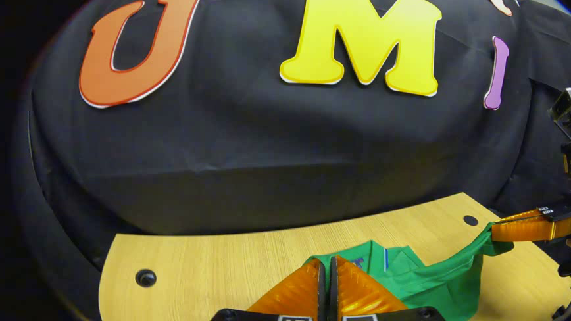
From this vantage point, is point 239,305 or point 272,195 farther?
point 272,195

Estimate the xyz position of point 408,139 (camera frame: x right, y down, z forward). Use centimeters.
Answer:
(26.1, -5.5, 39.6)

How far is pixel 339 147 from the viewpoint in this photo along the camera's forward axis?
37.5 centimetres

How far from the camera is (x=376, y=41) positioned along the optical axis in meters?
0.300

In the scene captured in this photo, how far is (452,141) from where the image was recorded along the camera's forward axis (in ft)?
1.385

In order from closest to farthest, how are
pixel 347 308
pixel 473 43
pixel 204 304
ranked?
pixel 347 308 < pixel 204 304 < pixel 473 43

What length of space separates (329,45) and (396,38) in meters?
0.145

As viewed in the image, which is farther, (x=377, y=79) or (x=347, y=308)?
(x=377, y=79)

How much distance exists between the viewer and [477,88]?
337mm

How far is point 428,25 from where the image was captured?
0.939 ft

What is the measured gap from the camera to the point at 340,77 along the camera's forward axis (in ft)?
1.061

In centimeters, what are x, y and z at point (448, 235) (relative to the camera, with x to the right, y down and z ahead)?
(38.5, 20.8, 36.4)

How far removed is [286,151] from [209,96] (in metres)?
0.167

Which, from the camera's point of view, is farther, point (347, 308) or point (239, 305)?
point (239, 305)

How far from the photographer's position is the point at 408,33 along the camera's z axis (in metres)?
0.295

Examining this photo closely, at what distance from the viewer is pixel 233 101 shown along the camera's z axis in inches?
12.27

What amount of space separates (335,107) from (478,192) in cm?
69.9

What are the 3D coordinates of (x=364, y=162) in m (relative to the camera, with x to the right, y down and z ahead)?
(0.158, 0.003, 0.399)

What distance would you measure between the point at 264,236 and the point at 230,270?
0.115 metres

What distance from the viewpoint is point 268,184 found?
382 millimetres

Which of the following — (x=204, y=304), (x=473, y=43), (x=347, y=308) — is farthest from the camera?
(x=473, y=43)

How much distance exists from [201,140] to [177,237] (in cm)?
25.9

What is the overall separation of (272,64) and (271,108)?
0.081m
